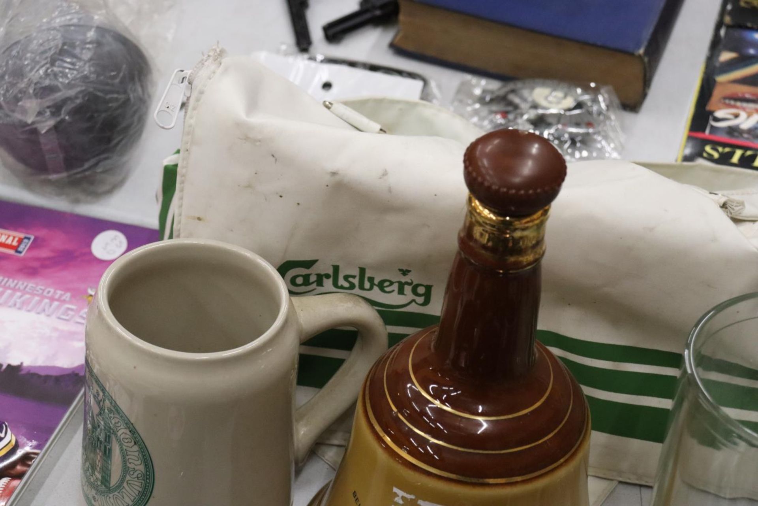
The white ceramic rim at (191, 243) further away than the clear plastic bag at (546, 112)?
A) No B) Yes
A
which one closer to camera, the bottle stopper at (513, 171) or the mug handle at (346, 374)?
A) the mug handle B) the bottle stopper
B
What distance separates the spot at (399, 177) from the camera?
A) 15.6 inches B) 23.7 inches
B
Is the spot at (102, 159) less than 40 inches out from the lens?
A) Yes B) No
A
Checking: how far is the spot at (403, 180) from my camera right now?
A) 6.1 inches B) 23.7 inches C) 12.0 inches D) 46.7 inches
B
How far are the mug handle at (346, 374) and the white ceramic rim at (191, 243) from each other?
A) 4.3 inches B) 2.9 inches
A
